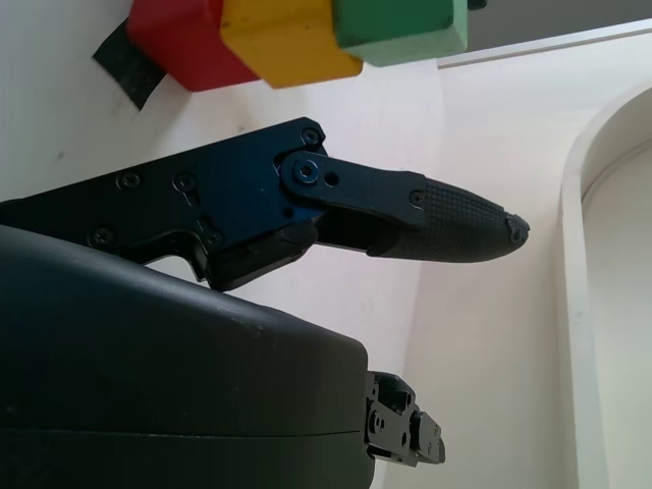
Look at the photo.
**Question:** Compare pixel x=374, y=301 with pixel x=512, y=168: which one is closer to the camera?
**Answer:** pixel x=374, y=301

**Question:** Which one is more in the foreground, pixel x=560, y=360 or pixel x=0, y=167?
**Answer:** pixel x=0, y=167

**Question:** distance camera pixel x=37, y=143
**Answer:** about 153 millimetres

